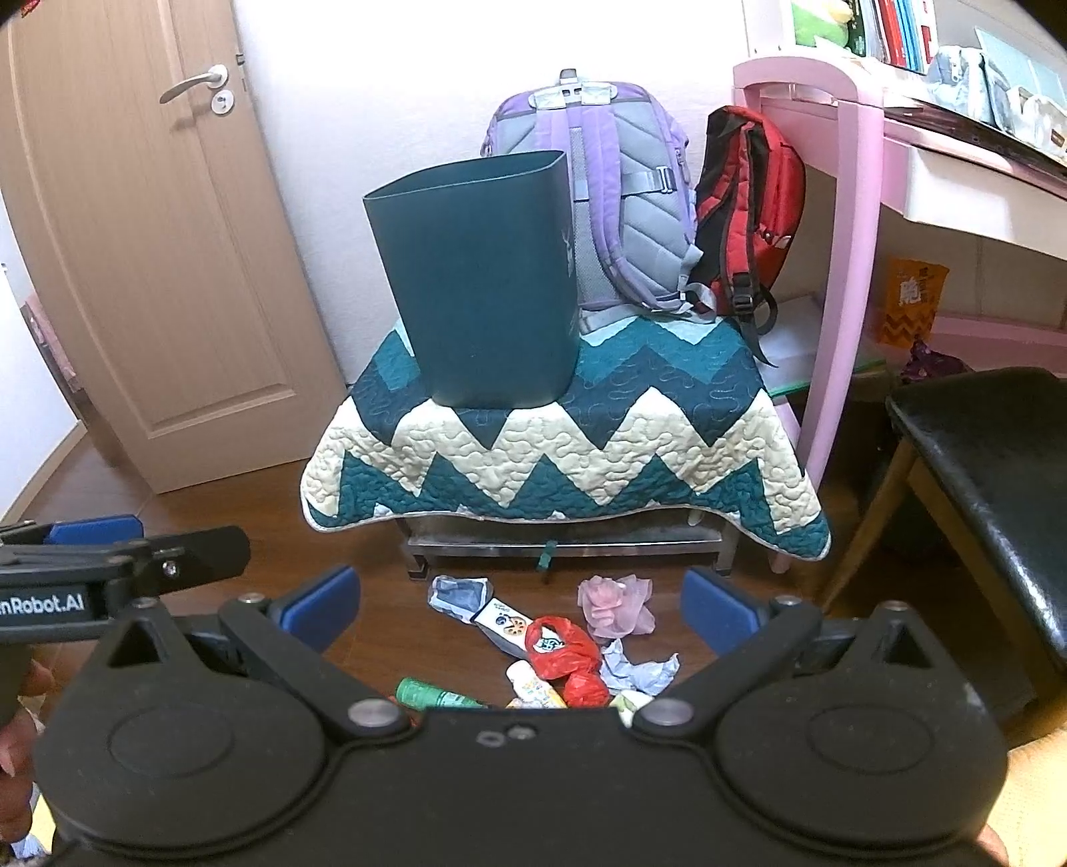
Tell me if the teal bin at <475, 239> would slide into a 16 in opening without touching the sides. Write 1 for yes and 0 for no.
1
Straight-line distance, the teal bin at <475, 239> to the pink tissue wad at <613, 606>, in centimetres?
55.9 cm.
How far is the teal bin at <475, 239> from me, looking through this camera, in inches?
18.7 in.
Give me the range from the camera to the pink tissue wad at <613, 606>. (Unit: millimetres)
738 mm.
